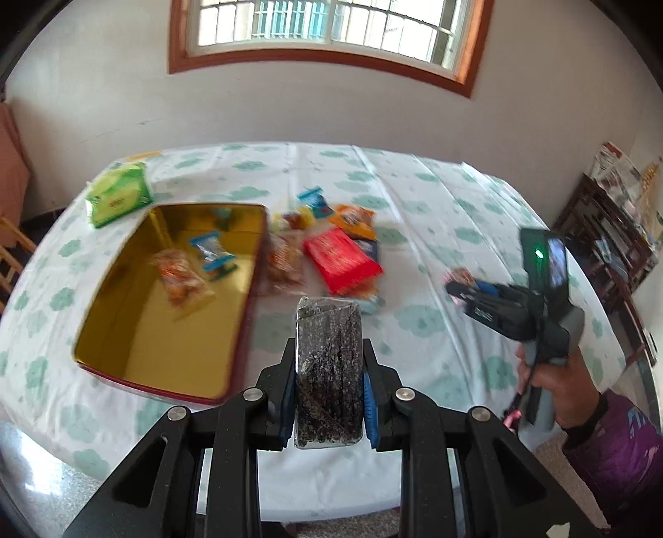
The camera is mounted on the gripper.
1. Point to a tin. Don't guess: give "N/A" if it isn't shown.
(165,364)
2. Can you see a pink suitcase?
Nope.
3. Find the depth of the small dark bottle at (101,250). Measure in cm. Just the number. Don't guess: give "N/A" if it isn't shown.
N/A
